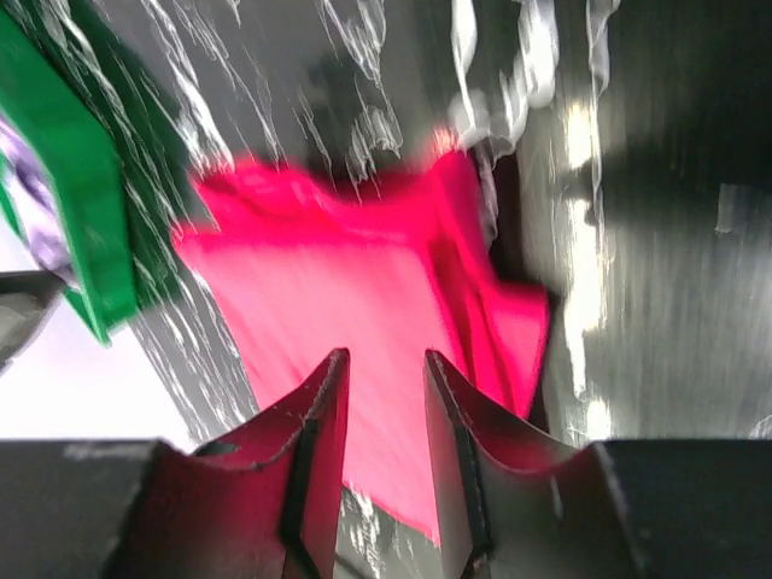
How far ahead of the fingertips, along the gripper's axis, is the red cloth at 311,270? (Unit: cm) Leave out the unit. 7.6
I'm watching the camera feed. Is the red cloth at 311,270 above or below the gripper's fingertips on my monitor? above
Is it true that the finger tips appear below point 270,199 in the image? yes
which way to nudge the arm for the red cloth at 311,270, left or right left
